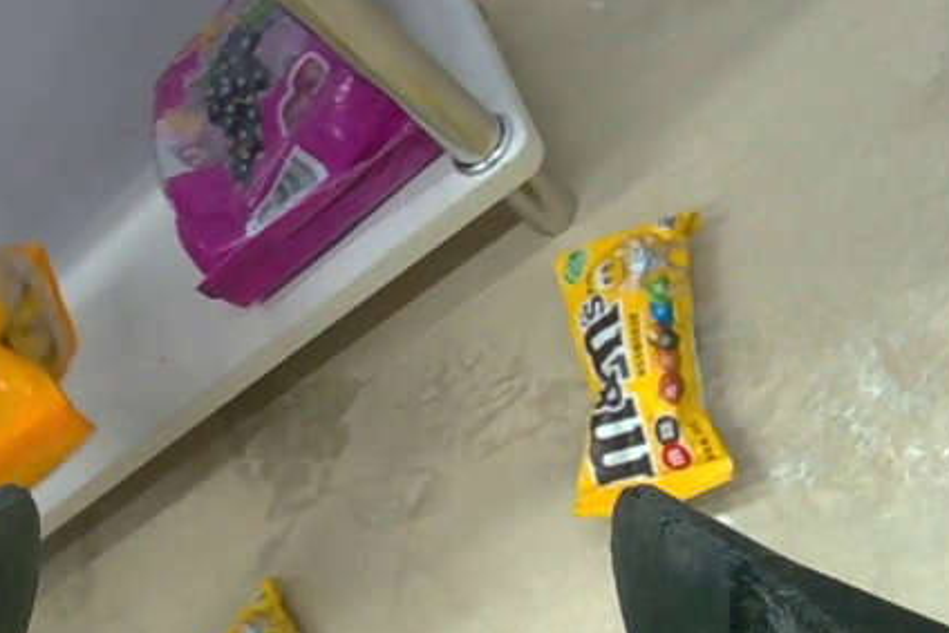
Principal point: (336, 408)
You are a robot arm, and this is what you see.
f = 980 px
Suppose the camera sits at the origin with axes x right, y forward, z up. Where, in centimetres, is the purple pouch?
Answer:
(-2.2, 43.8, 11.8)
